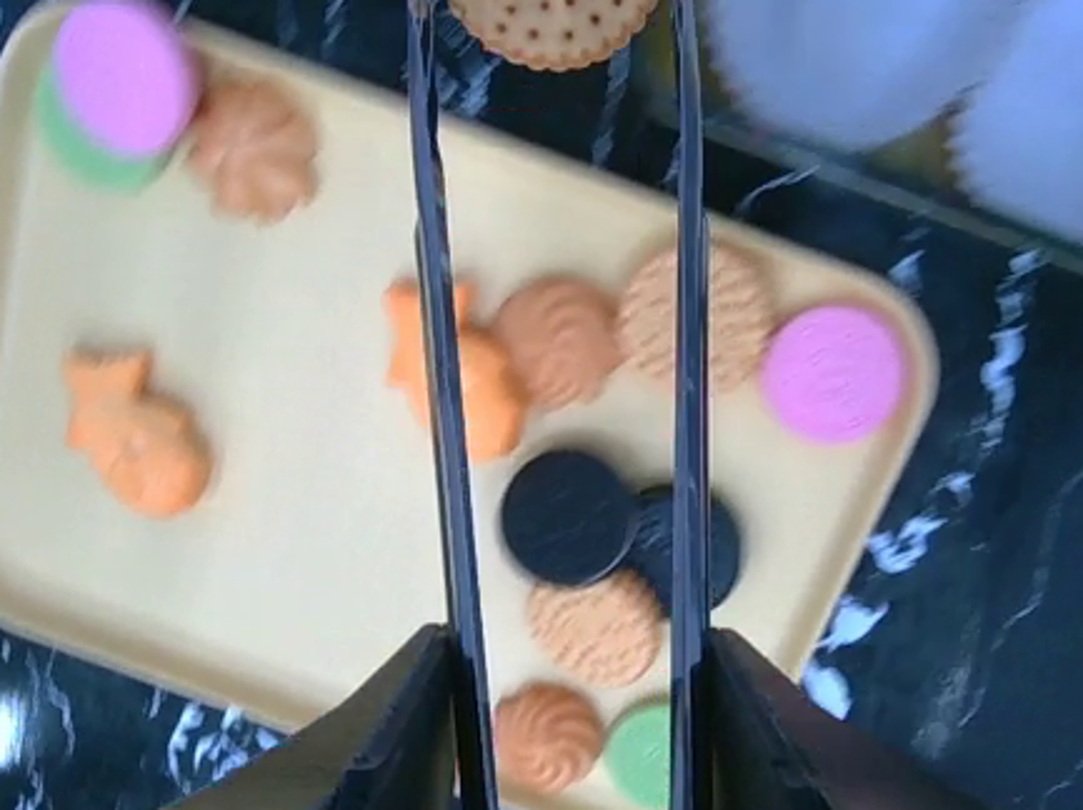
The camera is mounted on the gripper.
For someone facing the camera, would it be right to tell them the pink disc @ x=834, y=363 is on their right compared to the orange cookie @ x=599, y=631?
=> no
Suppose the orange cookie and the pink disc swapped spots. In the image, which side of the pink disc would the orange cookie then be on: right or left?
=> right
To crop the pink disc out of the photo while keeping the orange cookie, which edge should you trim from: bottom or top?
=> top
If the items were listed from top to bottom as they appear in the image, would the pink disc come after the orange cookie?
=> no
